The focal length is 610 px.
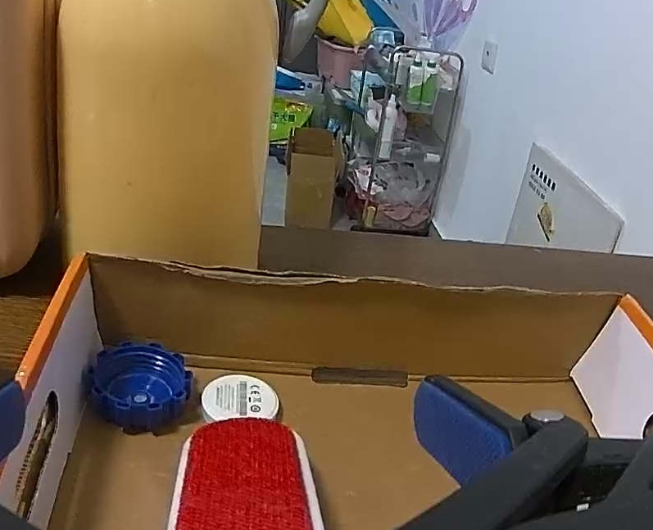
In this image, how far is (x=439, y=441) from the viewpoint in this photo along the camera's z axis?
0.432ft

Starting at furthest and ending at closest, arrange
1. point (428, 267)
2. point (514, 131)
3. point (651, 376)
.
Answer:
point (514, 131) > point (428, 267) > point (651, 376)

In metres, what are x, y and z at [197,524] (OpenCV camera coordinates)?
(-0.041, 0.090, 0.195)

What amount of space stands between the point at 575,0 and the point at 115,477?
1411 millimetres

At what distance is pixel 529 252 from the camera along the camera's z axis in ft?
1.804

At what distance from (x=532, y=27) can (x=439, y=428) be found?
5.205 feet

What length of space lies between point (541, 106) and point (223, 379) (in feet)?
4.437

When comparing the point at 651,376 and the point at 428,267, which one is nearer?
the point at 651,376

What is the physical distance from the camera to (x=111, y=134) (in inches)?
12.87

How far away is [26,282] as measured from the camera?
38.5cm

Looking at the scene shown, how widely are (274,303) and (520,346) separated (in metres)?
0.157

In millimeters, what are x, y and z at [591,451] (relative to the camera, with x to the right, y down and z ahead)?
(47, 32, 96)

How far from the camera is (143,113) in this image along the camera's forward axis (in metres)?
0.322

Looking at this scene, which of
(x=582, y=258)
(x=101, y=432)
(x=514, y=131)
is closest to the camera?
(x=101, y=432)

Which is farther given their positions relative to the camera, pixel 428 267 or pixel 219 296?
pixel 428 267

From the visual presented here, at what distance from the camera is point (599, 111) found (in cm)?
121.0

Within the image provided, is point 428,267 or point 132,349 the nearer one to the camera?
point 132,349

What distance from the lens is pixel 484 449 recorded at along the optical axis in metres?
0.113

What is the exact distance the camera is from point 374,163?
81.88 inches

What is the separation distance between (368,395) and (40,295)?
0.731ft

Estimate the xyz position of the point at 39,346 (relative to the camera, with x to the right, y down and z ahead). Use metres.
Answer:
(-0.117, 0.035, 0.232)

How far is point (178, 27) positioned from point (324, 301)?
0.555ft

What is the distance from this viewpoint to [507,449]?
0.104 meters
